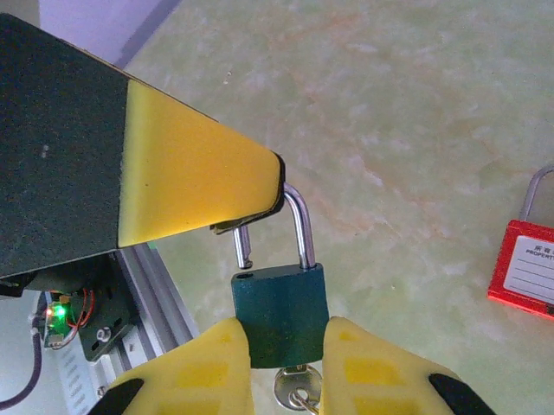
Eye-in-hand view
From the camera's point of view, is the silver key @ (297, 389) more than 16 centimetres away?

no

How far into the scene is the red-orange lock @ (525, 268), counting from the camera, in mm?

That's 175 millimetres.

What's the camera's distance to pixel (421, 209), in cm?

Depth: 22.9 centimetres.

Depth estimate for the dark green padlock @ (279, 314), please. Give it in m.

Estimated at 0.083 metres.

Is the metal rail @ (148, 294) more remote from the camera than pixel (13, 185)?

yes

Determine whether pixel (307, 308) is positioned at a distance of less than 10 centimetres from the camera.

yes

